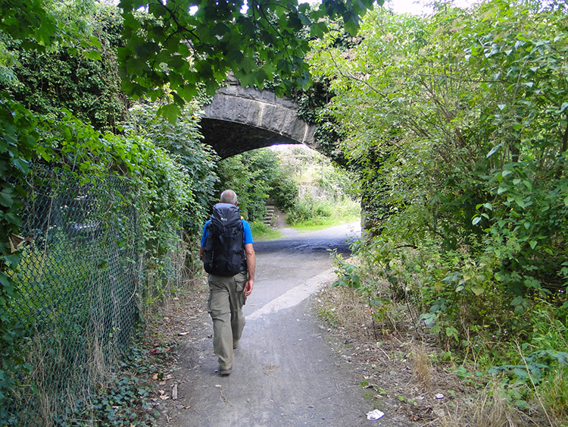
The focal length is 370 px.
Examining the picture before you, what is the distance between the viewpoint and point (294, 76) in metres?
3.09

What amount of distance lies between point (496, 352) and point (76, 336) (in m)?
3.58

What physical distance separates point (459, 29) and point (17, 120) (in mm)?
4168

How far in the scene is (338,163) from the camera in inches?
432

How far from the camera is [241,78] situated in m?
2.64

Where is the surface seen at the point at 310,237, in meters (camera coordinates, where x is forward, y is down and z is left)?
(17.52, 1.12, -1.29)

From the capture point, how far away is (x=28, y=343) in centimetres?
241

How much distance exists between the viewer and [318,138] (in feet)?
36.8

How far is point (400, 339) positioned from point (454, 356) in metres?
0.79

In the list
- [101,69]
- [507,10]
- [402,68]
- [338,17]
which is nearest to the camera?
[338,17]

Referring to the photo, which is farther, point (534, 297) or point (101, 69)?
point (101, 69)

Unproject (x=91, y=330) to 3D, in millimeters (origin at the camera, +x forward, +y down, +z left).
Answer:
(3201, 1020, 1686)

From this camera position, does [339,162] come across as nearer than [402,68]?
No

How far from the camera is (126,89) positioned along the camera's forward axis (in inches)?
110

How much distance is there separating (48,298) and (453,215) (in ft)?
13.3

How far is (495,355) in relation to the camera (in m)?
3.21

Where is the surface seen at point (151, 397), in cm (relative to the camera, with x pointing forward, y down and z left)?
(339, 170, 123)

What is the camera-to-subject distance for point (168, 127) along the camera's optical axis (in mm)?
7086

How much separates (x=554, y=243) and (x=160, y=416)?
3874 mm

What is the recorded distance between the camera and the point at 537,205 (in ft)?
10.1

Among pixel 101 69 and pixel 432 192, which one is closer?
pixel 432 192

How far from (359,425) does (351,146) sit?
3.81 m

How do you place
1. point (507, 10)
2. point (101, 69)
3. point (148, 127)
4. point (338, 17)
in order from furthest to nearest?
point (101, 69) → point (148, 127) → point (507, 10) → point (338, 17)
